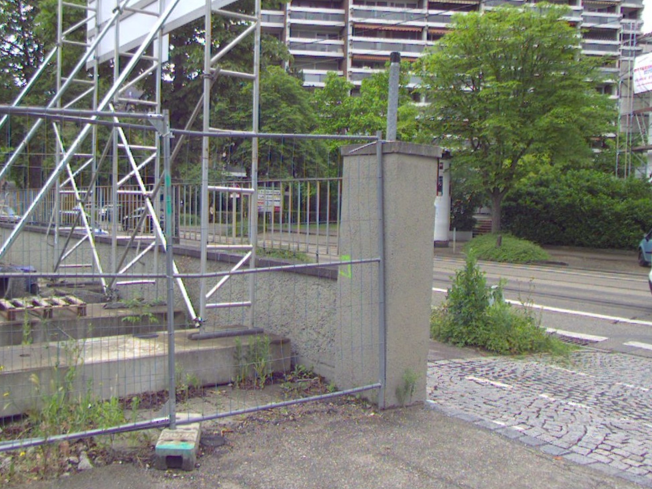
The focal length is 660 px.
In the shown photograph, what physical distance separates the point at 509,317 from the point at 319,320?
3.79m

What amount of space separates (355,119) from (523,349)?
42.4m

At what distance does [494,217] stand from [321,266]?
29.7 meters

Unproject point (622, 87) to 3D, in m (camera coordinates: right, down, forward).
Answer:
(16.95, -8.84, 40.85)

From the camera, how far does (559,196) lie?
31.8 meters

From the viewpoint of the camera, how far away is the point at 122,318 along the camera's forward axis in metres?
6.86

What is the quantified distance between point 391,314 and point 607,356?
4.54 metres

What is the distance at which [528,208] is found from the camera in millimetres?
32708

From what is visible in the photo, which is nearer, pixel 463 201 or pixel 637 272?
pixel 637 272

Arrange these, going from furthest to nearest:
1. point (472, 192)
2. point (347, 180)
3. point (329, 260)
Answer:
point (472, 192), point (329, 260), point (347, 180)

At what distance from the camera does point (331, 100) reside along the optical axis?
5394 cm

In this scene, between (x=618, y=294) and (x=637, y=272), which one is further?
(x=618, y=294)

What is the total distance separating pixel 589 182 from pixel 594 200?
3.23 m

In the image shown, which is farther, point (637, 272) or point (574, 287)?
point (574, 287)

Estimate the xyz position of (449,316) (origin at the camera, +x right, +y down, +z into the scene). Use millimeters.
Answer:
(1602, 915, 9171)

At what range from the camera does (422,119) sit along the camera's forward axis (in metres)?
30.2

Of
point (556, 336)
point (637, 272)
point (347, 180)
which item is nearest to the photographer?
point (347, 180)

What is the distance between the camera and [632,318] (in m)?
11.3

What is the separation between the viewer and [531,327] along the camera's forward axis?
9049mm

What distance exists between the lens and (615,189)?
32641 millimetres

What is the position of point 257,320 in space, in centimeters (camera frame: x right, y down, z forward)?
(-68, 70, 638)

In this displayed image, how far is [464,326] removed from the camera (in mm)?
8635

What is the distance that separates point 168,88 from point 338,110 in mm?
38454
